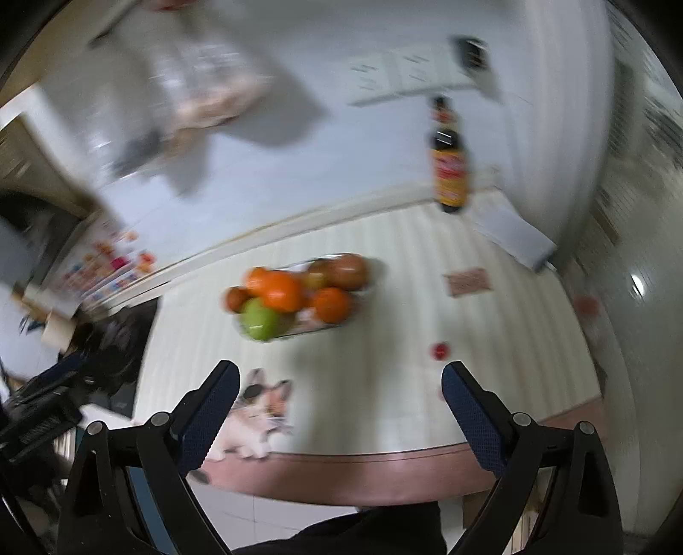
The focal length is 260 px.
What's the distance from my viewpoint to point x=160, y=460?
48 millimeters
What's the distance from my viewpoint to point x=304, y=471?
321 millimeters
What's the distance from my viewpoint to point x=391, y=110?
383 millimeters
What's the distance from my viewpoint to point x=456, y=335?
365 millimeters
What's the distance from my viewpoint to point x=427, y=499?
249 millimeters
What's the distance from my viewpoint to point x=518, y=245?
390 millimeters
